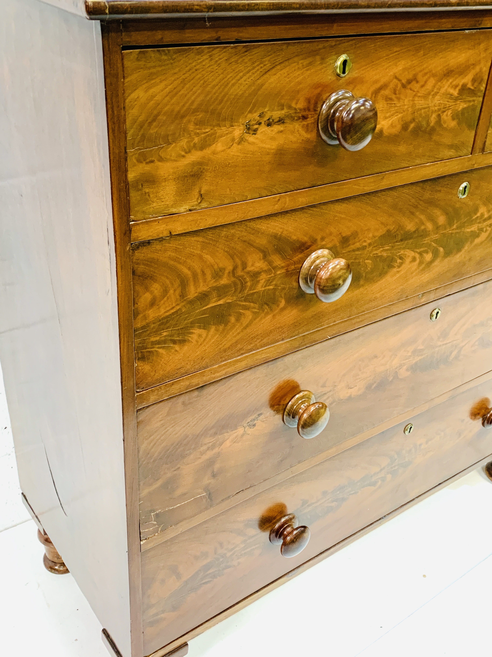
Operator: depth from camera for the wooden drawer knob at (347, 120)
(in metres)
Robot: Estimated at 1.001m.
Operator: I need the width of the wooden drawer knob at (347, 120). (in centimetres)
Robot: 5.6cm, roughly.
